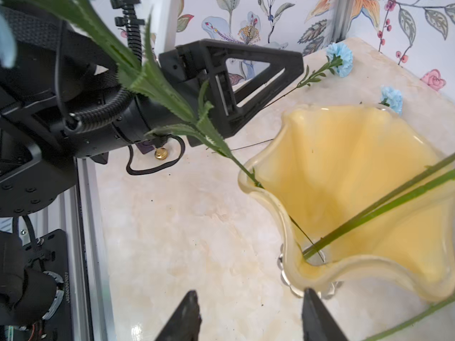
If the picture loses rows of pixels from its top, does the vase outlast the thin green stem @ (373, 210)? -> No.
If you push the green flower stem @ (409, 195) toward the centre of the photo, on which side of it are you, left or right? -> Right.
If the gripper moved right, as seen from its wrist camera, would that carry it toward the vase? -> Yes.
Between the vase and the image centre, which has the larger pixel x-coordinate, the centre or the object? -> The object.
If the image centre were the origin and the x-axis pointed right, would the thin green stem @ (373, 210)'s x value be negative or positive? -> Positive.
